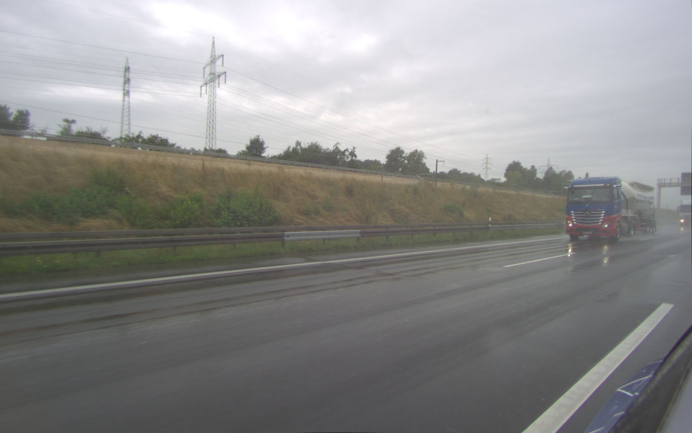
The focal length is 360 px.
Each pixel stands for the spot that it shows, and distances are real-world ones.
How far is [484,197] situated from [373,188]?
51.9 feet

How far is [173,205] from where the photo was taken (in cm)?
1472

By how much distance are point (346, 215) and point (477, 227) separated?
8.65 metres

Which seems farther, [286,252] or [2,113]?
[2,113]

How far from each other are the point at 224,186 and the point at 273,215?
3547 millimetres

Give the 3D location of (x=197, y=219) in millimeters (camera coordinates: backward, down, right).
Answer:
(-14605, 299, -5866)

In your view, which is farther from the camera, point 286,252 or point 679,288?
point 286,252

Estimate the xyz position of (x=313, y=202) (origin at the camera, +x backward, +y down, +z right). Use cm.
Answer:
(-1972, -54, -152)

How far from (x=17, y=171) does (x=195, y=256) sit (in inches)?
332

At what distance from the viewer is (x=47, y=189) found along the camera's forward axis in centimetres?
1318

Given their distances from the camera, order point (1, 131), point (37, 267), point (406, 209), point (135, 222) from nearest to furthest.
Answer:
point (37, 267), point (135, 222), point (406, 209), point (1, 131)

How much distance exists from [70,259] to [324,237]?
8567 millimetres

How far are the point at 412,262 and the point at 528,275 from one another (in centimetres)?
308

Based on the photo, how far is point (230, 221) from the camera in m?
15.0

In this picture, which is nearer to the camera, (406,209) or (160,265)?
(160,265)

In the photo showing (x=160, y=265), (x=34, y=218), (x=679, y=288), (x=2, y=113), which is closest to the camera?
(x=679, y=288)

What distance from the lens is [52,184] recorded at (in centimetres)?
1382

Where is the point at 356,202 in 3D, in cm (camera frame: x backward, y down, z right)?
(-2315, -61, 99)

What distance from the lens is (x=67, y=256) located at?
31.0 ft

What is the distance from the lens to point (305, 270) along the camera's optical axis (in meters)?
14.3

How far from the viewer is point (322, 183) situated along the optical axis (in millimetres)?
23961

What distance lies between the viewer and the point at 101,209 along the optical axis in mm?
13048

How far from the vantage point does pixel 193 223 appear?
1434cm
